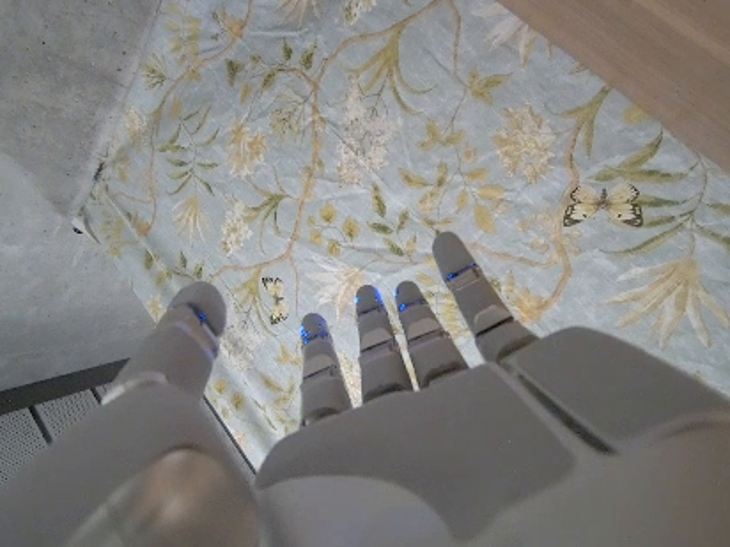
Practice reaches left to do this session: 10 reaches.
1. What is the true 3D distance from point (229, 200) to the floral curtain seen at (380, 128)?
Around 32.5 cm, point to point.
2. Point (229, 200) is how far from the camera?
Approximately 75.9 cm.
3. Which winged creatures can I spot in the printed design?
Butterflies appear in the printed design.
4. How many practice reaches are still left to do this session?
There are 10 reaches left to do this session.
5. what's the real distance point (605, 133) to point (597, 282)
Straight line: 16.3 cm.
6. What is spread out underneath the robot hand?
A pale blue patterned fabric is spread out under the robot hand.
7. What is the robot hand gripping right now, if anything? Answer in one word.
Nothing
